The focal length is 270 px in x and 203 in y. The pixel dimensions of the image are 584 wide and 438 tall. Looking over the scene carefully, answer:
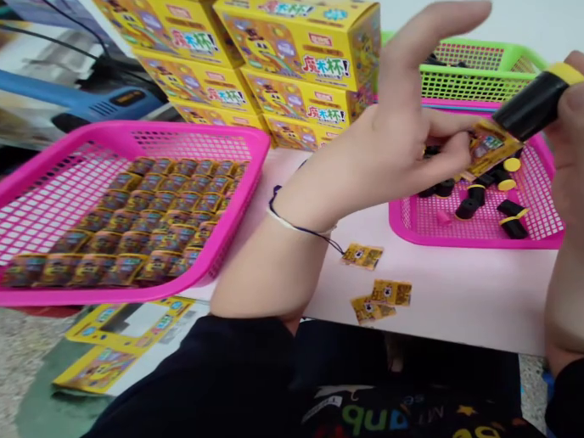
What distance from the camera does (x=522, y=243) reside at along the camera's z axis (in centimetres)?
24.0

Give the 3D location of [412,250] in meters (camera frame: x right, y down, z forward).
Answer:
(0.170, 0.064, 0.376)

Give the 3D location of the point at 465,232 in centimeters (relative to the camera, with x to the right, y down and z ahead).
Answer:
(26.0, 2.7, 36.5)

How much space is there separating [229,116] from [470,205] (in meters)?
0.462

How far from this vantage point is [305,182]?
0.577 ft

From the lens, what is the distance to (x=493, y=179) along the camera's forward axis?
38.8 cm

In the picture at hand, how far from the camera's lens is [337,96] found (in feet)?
1.304

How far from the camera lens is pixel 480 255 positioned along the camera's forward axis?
342 millimetres

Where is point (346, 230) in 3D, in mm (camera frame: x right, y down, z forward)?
(81, 25, 438)

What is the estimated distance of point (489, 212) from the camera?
0.371 meters

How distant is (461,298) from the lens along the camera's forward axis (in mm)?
310

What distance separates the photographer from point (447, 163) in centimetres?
14.1

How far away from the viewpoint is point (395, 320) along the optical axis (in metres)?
0.317

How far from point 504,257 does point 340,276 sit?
252mm

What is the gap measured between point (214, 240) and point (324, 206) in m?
0.218
